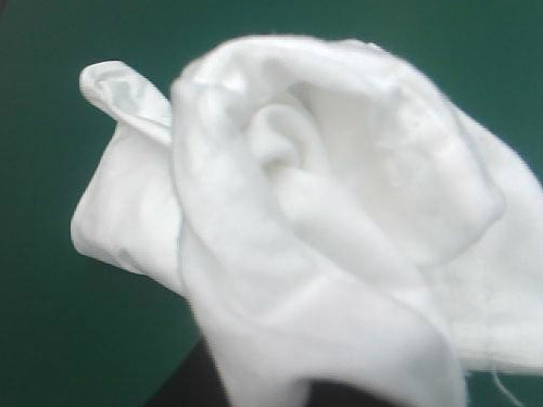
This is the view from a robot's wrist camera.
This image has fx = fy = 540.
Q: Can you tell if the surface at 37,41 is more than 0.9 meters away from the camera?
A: No.
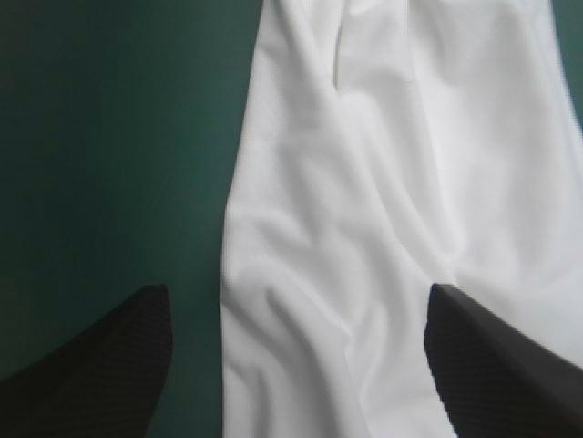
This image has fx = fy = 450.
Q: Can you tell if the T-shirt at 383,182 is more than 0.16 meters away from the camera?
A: Yes.
